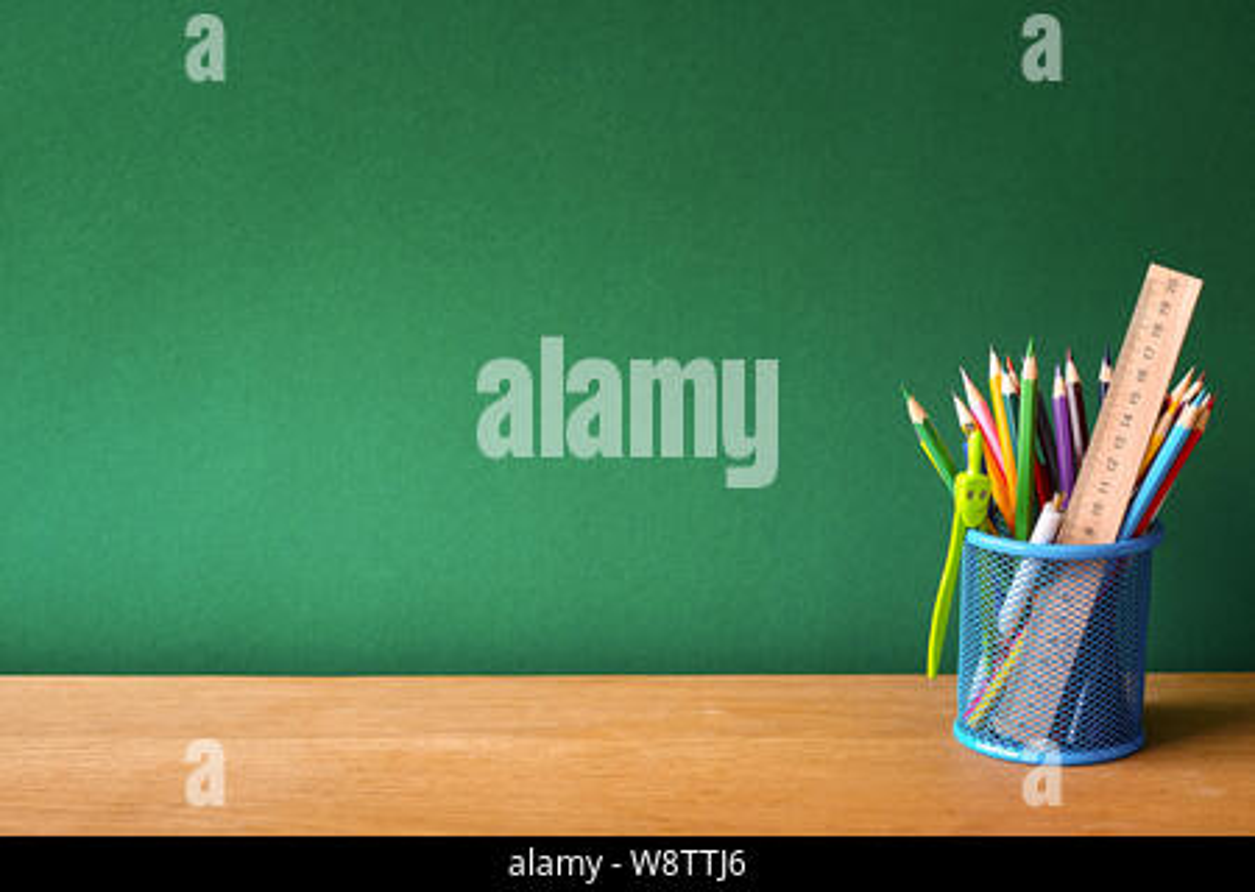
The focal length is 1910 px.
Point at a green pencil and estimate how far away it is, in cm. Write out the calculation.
Position in the image: (1024, 447)
Opposite edges: (1022, 536), (1030, 341)
Size in pixels = sqrt((1030 - 1022)^2 + (536 - 341)^2) = 195 px
Physical size: about 8.1 cm
Depth = focal length * physical size / size in pixels = 1910 * 8.1 / 195 = 79.3 cm
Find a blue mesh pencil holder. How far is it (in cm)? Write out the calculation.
Position in the image: (1052, 648)
Opposite edges: (1041, 762), (1063, 547)
Size in pixels = sqrt((1063 - 1041)^2 + (762 - 547)^2) = 216 px
Physical size: about 8.8 cm
Depth = focal length * physical size / size in pixels = 1910 * 8.8 / 216 = 77.8 cm
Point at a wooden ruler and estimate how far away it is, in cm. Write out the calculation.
Position in the image: (1100, 500)
Opposite edges: (1016, 740), (1172, 271)
Size in pixels = sqrt((1172 - 1016)^2 + (740 - 271)^2) = 494 px
Physical size: about 20.3 cm
Depth = focal length * physical size / size in pixels = 1910 * 20.3 / 494 = 78.5 cm
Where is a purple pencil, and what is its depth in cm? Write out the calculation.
Position in the image: (1063, 436)
Opposite edges: (1058, 366), (1066, 500)
Size in pixels = sqrt((1066 - 1058)^2 + (500 - 366)^2) = 134 px
Physical size: about 5.6 cm
Depth = focal length * physical size / size in pixels = 1910 * 5.6 / 134 = 79.8 cm
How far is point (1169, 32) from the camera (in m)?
0.89
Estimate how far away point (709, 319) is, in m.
0.90
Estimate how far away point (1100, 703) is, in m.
0.78
